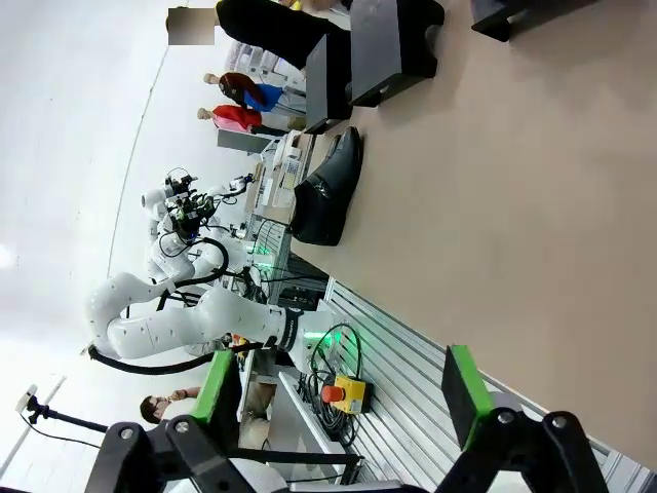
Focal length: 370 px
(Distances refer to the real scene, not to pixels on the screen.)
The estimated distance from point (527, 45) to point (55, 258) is 5.451 m.
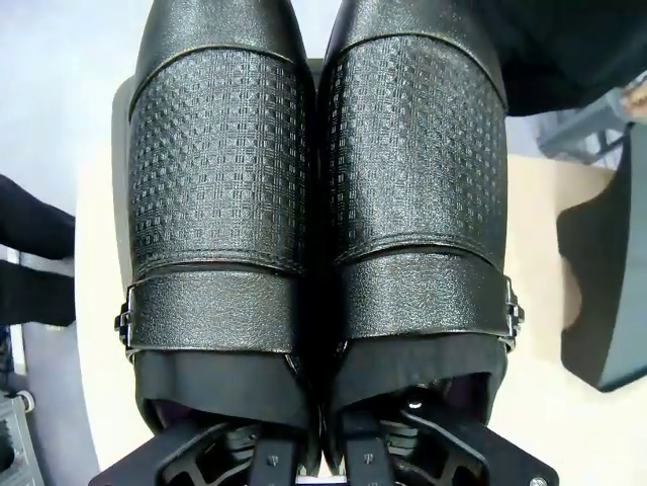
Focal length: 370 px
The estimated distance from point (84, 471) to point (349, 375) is 1.607 m.
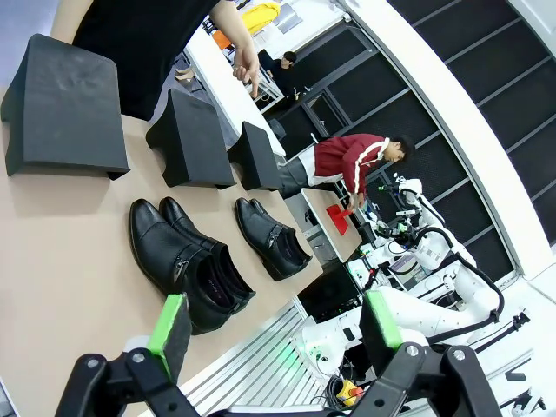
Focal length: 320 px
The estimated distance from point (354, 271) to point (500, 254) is 3.360 m.
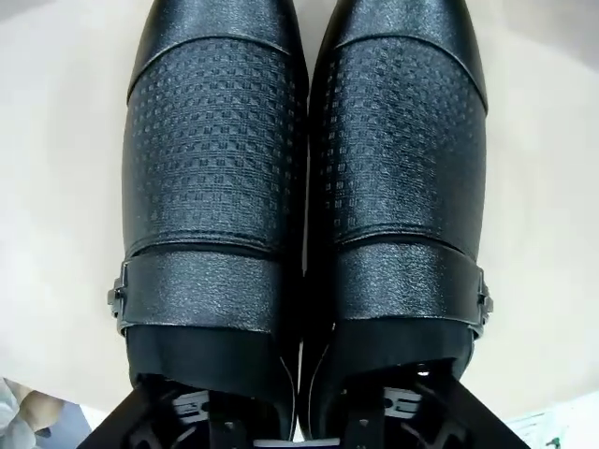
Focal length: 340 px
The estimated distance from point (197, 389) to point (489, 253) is 0.183 m.
